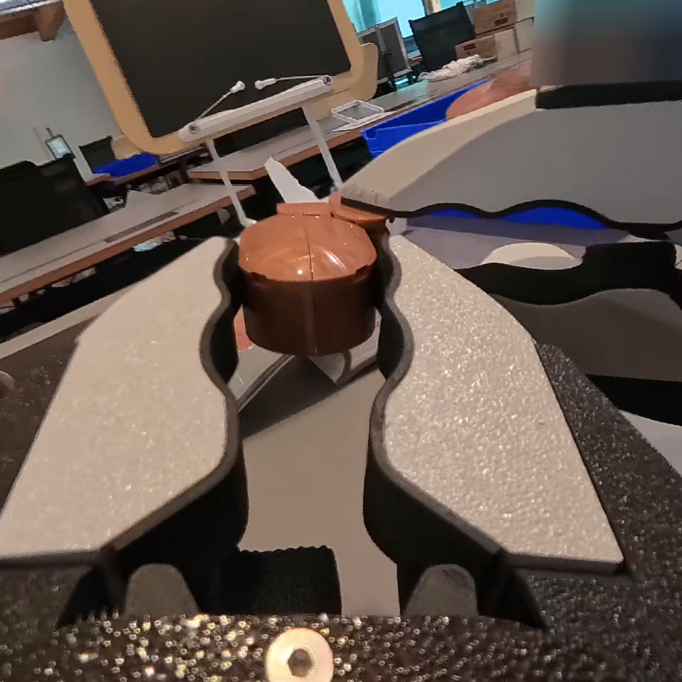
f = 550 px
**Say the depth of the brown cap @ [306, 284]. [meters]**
0.112 m

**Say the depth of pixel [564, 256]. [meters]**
0.183 m

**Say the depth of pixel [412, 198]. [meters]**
0.137 m

